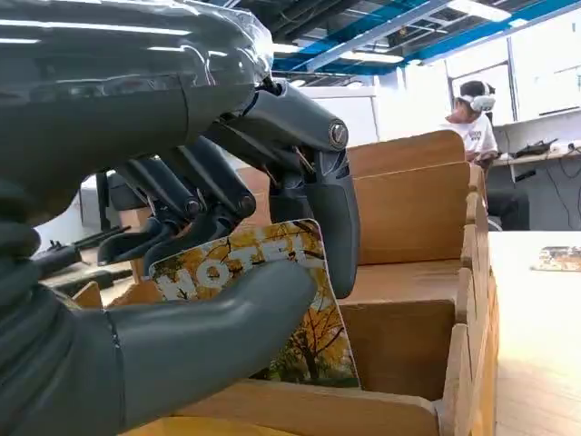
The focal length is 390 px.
- From point (423, 142), how far is point (454, 148)? Measure in cm.
- 2.1 centimetres
- Please report the distance between the lens and point (423, 142). Measure in cm.
- 24.8 centimetres
- Measure how much further back point (380, 131) is relative to point (454, 148). Measure in cm.
- 40.5 centimetres
- Looking at this photo, what's the depth of point (386, 153)? Measure in cm.
- 26.5 centimetres
- Taking depth into account, what's the distance between point (386, 153) and point (380, 131)? Measure in cm.
- 39.9 centimetres
